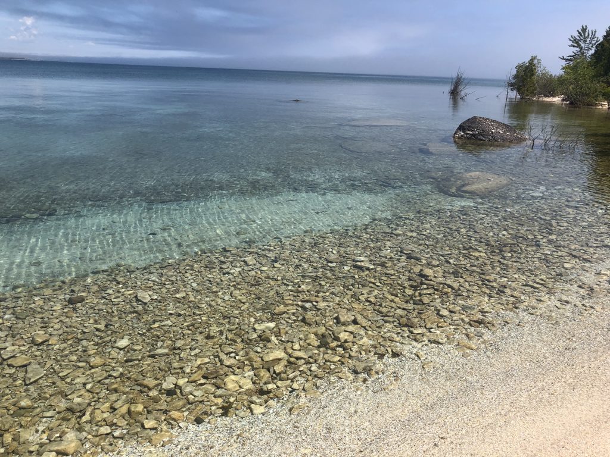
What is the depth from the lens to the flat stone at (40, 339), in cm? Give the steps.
Opposite edges: (31, 341), (49, 336)
Actual span across the view ≈ 25.3 cm
Span in the image = sqrt((49 - 31)^2 + (341 - 336)^2) = 19 px
Focal length ≈ 390 px
Depth = focal length * actual span / span in the image = 390 * 25.3 / 19 = 519.3 cm
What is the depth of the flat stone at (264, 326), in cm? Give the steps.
Opposite edges: (253, 327), (275, 326)
Actual span across the view ≈ 30.4 cm
Span in the image = sqrt((275 - 253)^2 + (327 - 326)^2) = 22 px
Depth = focal length * actual span / span in the image = 390 * 30.4 / 22 = 538.9 cm
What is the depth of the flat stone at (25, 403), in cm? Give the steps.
Opposite edges: (15, 404), (33, 404)
Actual span across the view ≈ 18.3 cm
Span in the image = 33 - 15 = 18 px
Depth = focal length * actual span / span in the image = 390 * 18.3 / 18 = 396.5 cm
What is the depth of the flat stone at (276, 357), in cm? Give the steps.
Opposite edges: (262, 357), (286, 355)
Actual span across the view ≈ 30.7 cm
Span in the image = sqrt((286 - 262)^2 + (357 - 355)^2) = 24 px
Depth = focal length * actual span / span in the image = 390 * 30.7 / 24 = 498.9 cm
